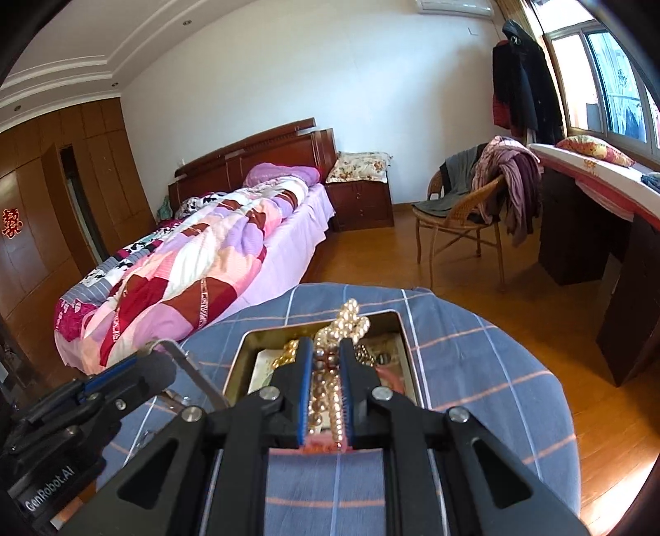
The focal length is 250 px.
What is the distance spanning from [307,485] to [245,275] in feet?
2.398

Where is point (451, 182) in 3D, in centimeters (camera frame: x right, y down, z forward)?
(72.7, -56.0, 121.1)

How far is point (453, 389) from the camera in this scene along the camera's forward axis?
21.8 centimetres

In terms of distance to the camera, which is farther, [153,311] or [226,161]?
[226,161]

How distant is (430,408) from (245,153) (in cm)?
253.6

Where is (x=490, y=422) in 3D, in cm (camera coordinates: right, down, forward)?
(15.8, 13.3, 17.0)

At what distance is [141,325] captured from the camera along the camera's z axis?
1.847ft

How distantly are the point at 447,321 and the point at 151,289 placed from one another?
929 mm

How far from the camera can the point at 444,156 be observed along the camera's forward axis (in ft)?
6.355

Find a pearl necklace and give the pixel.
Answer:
(351, 318)

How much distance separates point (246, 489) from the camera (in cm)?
4.2

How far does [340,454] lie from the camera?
196 mm

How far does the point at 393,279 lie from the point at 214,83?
264.1 cm

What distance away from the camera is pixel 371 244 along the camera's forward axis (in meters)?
1.907

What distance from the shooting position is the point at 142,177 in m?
2.662

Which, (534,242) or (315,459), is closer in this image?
(315,459)

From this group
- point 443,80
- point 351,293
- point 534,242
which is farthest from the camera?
point 443,80

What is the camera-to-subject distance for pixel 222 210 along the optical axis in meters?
1.518
